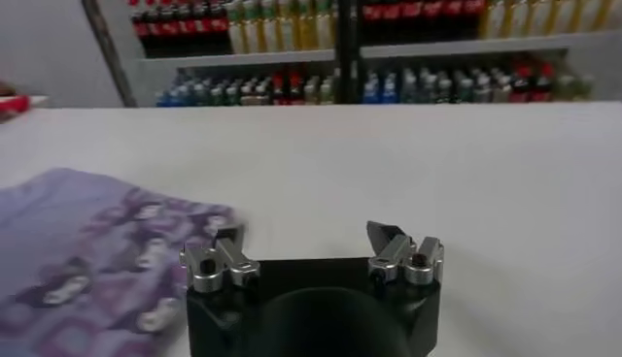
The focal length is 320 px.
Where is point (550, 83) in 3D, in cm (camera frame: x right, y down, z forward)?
(89.8, -37.4, 121.5)

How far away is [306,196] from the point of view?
36.3 centimetres

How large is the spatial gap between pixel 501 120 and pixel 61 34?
2.679 meters

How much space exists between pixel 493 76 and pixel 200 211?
53.03 inches

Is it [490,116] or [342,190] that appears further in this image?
[490,116]

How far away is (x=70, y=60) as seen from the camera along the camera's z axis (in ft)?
7.217

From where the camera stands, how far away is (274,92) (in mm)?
1431

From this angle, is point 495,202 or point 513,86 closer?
point 495,202

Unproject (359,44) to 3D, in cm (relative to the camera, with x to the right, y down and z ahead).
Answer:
(17.1, -53.1, 123.4)

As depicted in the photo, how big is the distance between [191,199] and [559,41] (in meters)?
1.353

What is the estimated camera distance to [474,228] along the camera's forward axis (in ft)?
0.977

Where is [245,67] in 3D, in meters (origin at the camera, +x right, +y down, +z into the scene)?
(-0.348, -0.578, 1.617)

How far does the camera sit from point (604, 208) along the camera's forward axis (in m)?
0.305

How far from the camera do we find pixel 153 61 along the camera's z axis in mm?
1416

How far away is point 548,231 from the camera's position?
288 millimetres

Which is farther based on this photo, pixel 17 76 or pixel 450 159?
pixel 17 76

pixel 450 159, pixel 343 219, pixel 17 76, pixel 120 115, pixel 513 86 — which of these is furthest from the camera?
pixel 17 76

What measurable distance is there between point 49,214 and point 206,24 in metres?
1.175

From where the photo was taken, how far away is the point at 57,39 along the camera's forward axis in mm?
2126

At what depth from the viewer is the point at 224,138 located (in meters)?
0.504

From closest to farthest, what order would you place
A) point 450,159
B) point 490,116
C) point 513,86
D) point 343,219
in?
point 343,219, point 450,159, point 490,116, point 513,86

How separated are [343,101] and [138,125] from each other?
885 mm

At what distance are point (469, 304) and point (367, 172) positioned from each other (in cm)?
19.2
